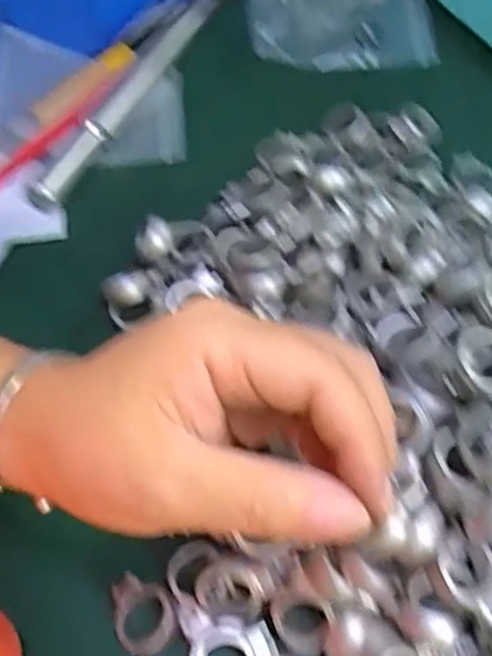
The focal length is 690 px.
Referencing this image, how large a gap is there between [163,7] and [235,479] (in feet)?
1.272

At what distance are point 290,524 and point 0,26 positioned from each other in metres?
0.349

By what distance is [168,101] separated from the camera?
0.470 meters

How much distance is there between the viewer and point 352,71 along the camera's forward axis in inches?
18.12

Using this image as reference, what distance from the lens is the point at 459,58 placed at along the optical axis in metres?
0.458

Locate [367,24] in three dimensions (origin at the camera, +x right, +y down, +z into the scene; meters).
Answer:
(0.082, -0.202, 0.466)

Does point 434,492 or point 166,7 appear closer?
point 434,492

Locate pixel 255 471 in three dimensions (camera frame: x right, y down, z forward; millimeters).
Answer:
(3, 39, 186)

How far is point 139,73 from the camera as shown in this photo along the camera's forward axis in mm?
451

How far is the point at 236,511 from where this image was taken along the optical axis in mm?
185

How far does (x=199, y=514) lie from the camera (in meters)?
0.186

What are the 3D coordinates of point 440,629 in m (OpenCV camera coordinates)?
(0.074, 0.115, 0.259)

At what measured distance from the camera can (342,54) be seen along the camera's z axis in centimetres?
45.9

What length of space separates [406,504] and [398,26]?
0.341 metres

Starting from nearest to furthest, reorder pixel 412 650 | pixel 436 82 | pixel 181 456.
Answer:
pixel 181 456
pixel 412 650
pixel 436 82

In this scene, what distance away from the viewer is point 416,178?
401 millimetres

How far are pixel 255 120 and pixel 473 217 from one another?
0.183 m

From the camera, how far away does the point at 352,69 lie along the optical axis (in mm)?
461

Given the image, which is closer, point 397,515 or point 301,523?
point 301,523

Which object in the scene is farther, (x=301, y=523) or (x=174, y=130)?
(x=174, y=130)

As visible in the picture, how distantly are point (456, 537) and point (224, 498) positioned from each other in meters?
0.123

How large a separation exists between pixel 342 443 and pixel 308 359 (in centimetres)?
2.5

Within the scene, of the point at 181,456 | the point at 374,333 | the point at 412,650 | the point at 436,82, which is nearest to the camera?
the point at 181,456
